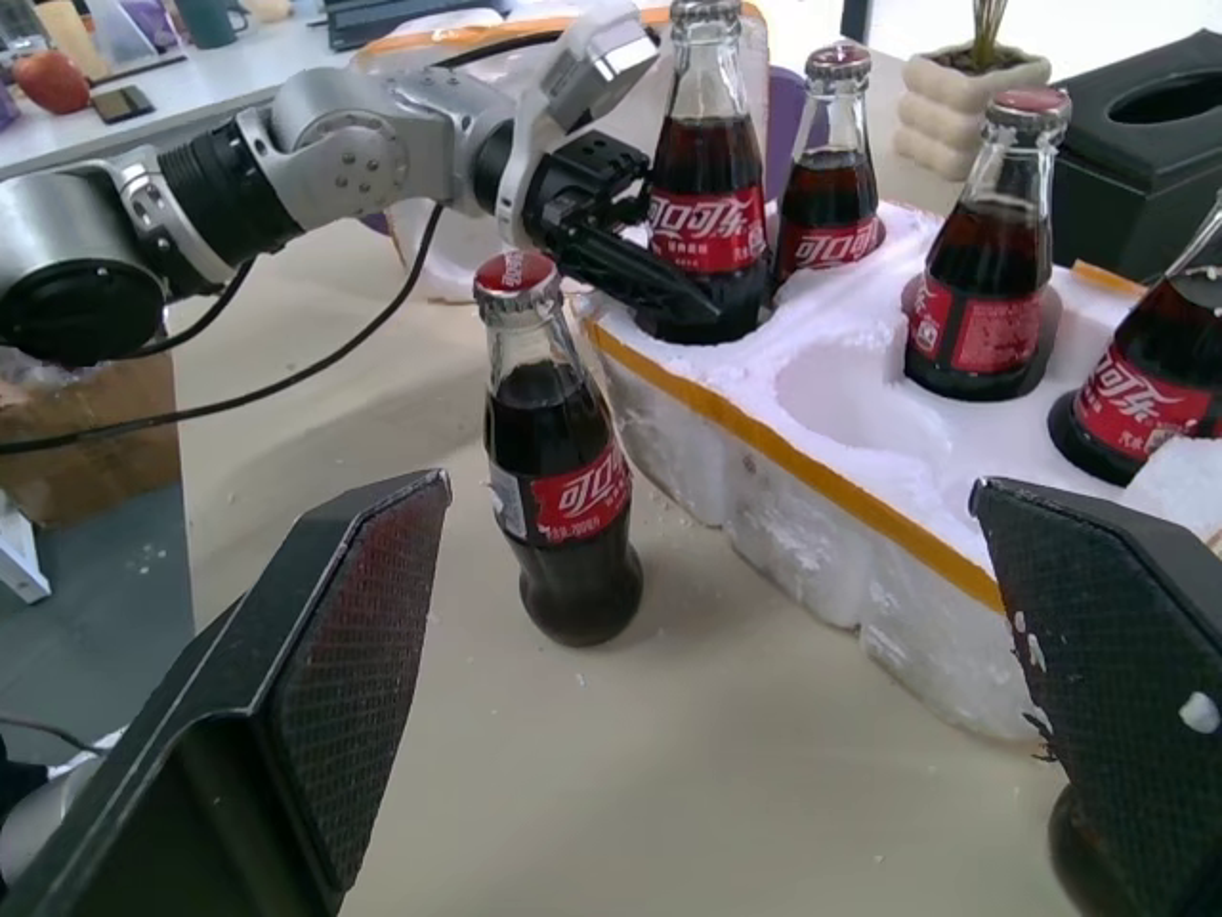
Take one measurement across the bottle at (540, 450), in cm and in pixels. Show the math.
Physical span: about 4.8 cm
Opposite edges: (489, 457), (615, 440)
Apparent span = sqrt((615 - 489)^2 + (457 - 440)^2) = 127 px
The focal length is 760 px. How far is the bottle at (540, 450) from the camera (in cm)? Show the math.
Depth = focal length * physical span / apparent span = 760 * 4.8 / 127 = 28.7 cm
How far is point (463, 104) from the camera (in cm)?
35.3
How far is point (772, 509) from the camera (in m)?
0.311
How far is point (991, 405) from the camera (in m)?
0.311
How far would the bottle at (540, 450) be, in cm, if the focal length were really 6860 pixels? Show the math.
Depth = focal length * physical span / apparent span = 6860 * 4.8 / 127 = 259.3 cm
